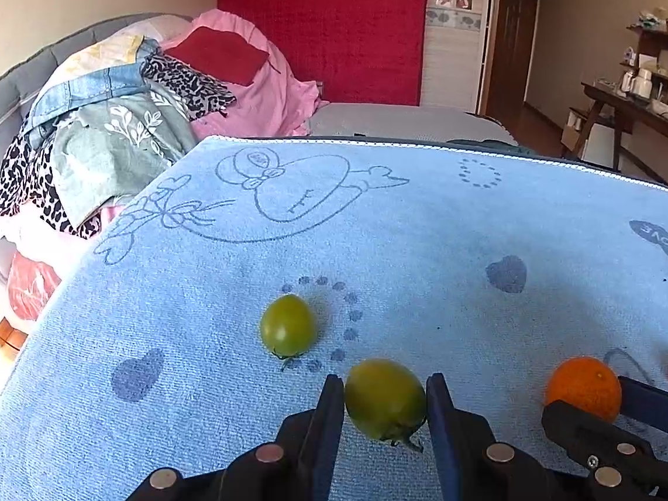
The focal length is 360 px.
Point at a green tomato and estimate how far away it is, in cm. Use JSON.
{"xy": [386, 398], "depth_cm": 11.5}
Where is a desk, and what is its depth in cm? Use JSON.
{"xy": [640, 111], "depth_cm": 142.0}
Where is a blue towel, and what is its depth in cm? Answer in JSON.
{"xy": [389, 233], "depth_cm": 25.5}
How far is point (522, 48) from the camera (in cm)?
410.1
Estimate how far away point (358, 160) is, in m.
0.35
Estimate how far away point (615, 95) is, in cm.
168.4
